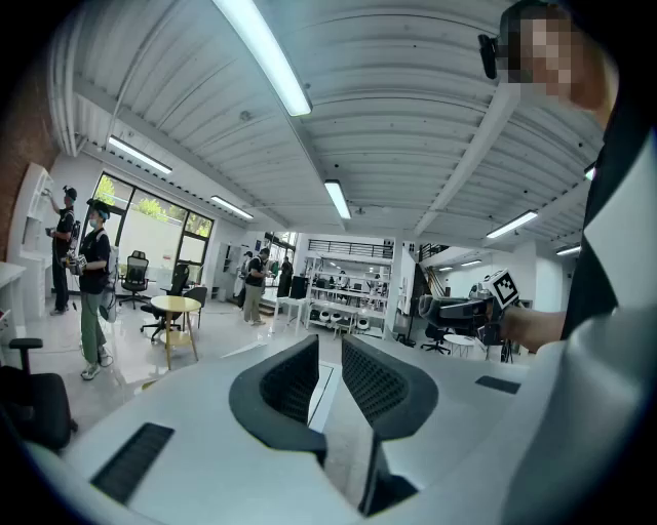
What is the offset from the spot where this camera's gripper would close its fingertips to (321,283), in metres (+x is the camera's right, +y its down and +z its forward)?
(-0.228, 0.590, 4.136)

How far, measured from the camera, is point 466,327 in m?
0.260

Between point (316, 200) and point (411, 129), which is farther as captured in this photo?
point (316, 200)

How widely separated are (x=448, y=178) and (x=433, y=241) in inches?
103.17

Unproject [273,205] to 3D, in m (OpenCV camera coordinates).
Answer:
(-1.416, -1.387, 3.662)

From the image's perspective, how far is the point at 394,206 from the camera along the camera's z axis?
2995 mm

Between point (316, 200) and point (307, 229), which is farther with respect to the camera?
point (307, 229)

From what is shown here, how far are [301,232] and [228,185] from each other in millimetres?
2708

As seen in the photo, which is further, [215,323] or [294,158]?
[215,323]

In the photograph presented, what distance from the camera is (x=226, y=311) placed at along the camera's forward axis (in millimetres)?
3600

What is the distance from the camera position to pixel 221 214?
4504mm

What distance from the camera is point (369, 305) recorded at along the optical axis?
446.1 centimetres

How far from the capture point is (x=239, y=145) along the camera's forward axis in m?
1.801

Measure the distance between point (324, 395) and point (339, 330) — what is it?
3311 mm

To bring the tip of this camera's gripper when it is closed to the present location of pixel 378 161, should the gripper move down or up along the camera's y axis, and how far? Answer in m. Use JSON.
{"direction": "up", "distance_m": 1.487}

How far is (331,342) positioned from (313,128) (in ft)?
12.394

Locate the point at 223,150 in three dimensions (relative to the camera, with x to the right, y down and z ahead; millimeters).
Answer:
(-1706, -1772, 1878)

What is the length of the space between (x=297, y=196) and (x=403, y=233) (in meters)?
3.191

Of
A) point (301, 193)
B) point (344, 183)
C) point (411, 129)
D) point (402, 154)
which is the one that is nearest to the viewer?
point (411, 129)

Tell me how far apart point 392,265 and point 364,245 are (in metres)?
1.477

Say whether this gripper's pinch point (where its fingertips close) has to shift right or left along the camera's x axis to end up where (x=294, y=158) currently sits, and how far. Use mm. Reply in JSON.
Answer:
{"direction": "left", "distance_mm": 560}

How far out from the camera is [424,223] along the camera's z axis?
3.375 metres

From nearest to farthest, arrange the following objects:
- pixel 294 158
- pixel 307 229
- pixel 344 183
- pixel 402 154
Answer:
pixel 402 154 < pixel 294 158 < pixel 344 183 < pixel 307 229

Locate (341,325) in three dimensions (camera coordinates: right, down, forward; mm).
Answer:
(282, 1599, 3610)

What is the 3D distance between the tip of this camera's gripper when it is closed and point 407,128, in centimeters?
212.9

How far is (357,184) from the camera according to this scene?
2619 mm

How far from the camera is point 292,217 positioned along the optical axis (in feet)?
15.666
